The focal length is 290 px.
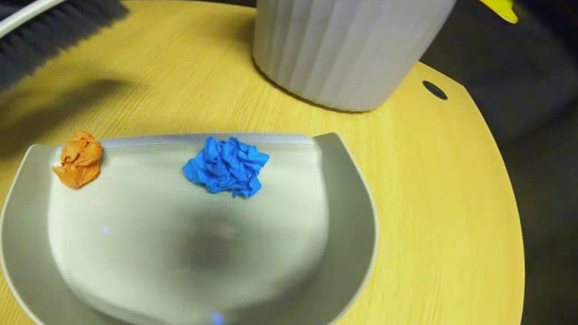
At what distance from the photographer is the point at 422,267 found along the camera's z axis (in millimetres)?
228

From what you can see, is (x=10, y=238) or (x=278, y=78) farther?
(x=278, y=78)

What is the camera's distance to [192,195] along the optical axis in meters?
0.18

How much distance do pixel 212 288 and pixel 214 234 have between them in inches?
1.58

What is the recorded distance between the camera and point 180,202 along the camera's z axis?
0.18 m

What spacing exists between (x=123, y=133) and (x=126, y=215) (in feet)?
0.36

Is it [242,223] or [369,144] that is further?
[369,144]

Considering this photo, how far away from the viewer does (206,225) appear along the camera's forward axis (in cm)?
17.5

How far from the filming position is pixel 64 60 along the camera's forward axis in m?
0.30

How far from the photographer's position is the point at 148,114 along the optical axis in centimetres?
25.6

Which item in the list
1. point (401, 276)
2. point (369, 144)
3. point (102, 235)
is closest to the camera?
point (102, 235)

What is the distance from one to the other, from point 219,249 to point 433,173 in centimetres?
26.2

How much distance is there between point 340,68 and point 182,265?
9.45 inches

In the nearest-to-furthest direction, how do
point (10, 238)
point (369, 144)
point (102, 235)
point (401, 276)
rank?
point (10, 238) < point (102, 235) < point (401, 276) < point (369, 144)

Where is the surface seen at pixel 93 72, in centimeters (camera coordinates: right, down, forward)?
(-22.7, -14.6, 28.9)

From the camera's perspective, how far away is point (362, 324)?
0.18m

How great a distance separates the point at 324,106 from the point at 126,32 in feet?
1.10

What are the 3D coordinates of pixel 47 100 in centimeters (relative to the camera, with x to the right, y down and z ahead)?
(-26.5, -10.5, 24.4)

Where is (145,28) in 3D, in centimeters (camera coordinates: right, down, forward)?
(-20.4, -27.0, 39.1)

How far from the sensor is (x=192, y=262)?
0.513 feet

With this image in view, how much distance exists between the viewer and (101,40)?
35.1cm

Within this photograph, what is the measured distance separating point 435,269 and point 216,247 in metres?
0.20

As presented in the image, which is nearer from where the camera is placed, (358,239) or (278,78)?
(358,239)
